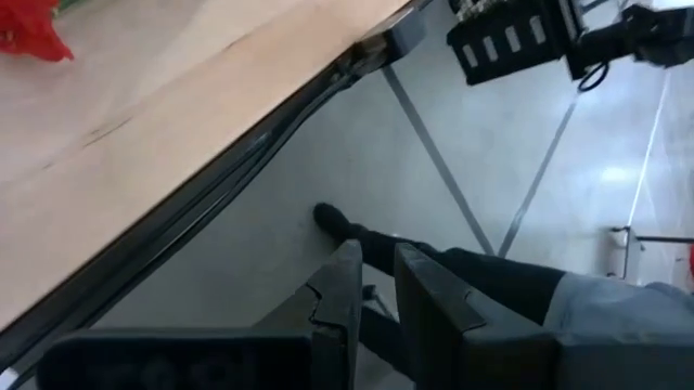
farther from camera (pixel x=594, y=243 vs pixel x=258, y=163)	pixel x=594, y=243
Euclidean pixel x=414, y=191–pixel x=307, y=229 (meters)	0.62
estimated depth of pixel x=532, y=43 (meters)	0.63
